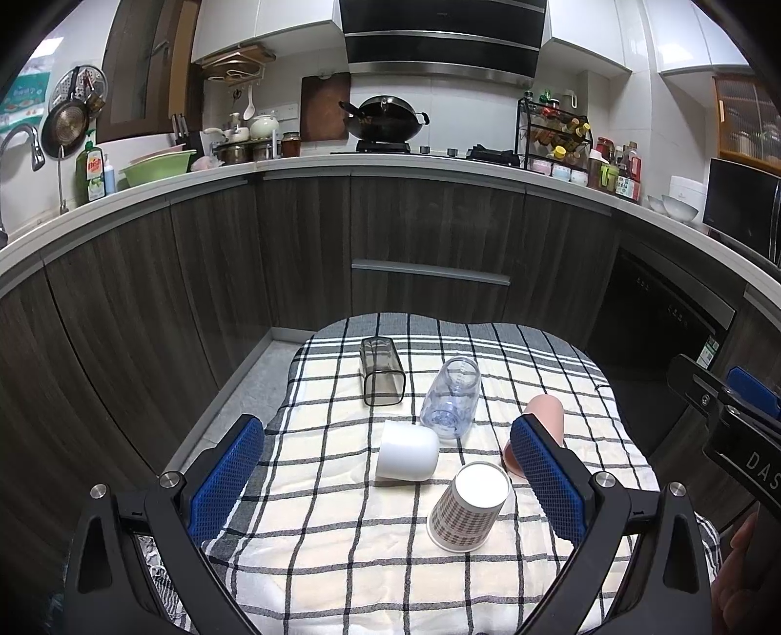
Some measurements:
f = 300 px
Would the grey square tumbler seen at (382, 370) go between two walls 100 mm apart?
yes

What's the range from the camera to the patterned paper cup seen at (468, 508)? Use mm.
around 217 mm

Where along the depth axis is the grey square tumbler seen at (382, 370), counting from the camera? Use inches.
around 15.8 in

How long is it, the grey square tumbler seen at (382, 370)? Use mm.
around 108 mm

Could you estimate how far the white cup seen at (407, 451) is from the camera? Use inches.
around 11.8 in

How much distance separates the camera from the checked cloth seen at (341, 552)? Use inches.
around 9.7 in

